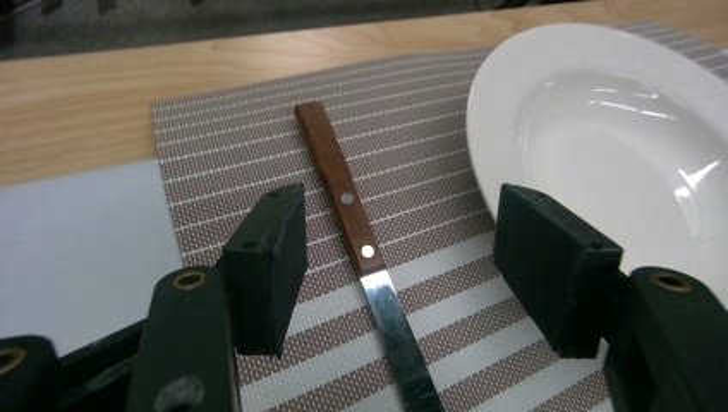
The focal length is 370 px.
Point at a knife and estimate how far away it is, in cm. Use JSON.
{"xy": [406, 359], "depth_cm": 16.2}
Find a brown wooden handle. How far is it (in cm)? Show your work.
Position in the image: (320, 138)
Edge pixels: (328, 192), (353, 182)
Apparent size = sqrt((353 - 328)**2 + (192 - 182)**2) = 27 px
Physical size ~ 1.4 cm
Distance = focal length * physical size / apparent size = 370 * 1.4 / 27 = 19.2 cm
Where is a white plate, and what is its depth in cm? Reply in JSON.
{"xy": [598, 110], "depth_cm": 24.5}
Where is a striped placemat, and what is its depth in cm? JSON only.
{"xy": [234, 155], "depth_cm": 19.8}
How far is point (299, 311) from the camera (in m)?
0.165
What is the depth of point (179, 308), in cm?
6.2
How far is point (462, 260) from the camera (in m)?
0.191
